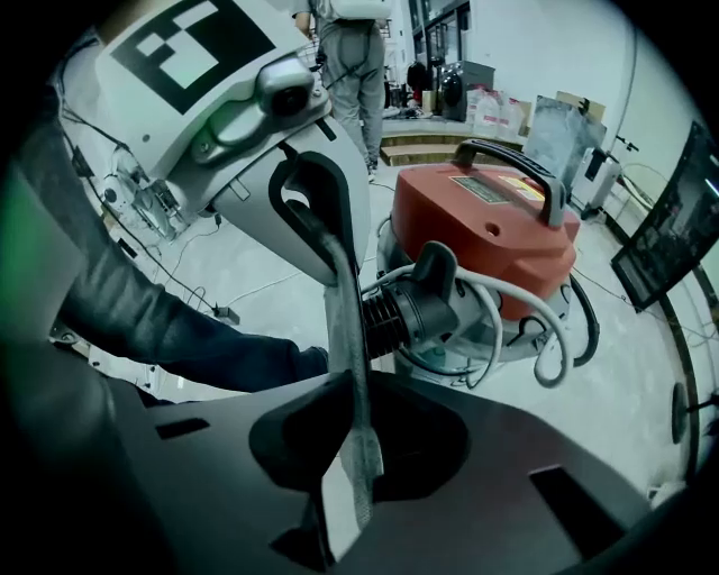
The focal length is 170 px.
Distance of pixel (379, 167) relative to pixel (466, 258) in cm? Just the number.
153.3

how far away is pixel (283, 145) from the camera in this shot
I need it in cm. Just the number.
7.4

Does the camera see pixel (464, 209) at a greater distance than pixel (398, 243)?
no

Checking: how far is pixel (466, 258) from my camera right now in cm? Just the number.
11.3

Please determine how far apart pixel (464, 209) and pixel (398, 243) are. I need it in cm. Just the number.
8.3

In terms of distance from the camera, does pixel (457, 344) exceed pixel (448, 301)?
yes

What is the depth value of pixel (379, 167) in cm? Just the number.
125.6

